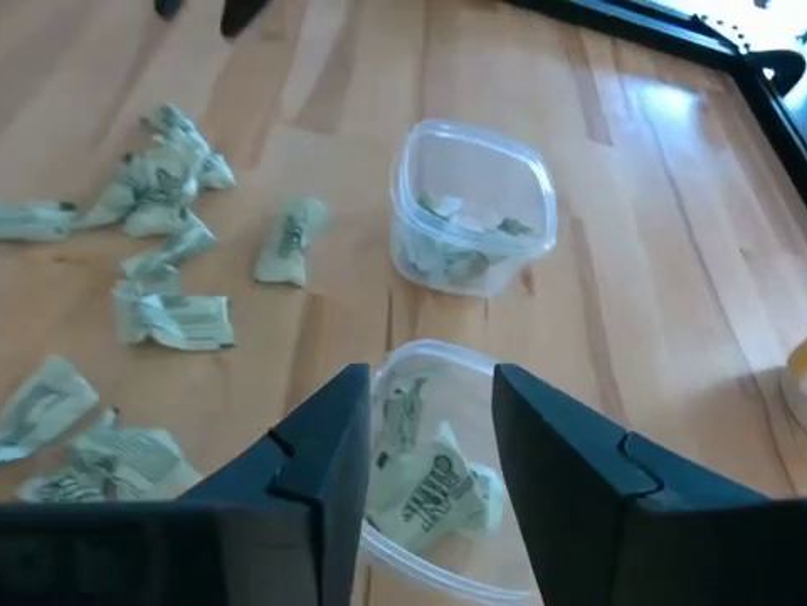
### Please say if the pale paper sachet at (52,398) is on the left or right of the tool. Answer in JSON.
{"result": "left"}

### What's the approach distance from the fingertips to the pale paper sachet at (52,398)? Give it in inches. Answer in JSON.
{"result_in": 3.4}

